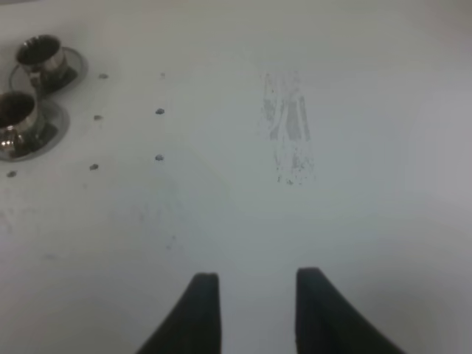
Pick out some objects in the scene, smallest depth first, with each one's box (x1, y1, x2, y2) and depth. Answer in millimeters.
shiny metal cup: [0, 91, 44, 159]; 483 mm
metal saucer: [0, 100, 69, 162]; 530 mm
shiny metal cup: [16, 35, 68, 92]; 555 mm
metal saucer: [8, 47, 88, 97]; 565 mm

